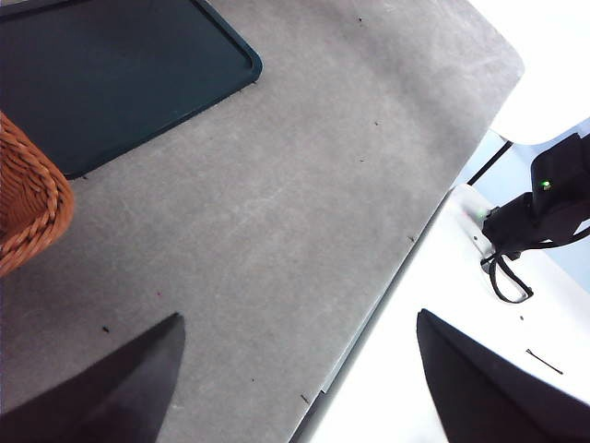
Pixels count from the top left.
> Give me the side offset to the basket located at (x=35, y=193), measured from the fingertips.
left by 16.7 cm
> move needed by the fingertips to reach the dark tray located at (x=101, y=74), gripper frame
left by 18.1 cm, then up by 6.3 cm, then forward by 29.7 cm
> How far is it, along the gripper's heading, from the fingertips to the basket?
roughly 14.7 cm
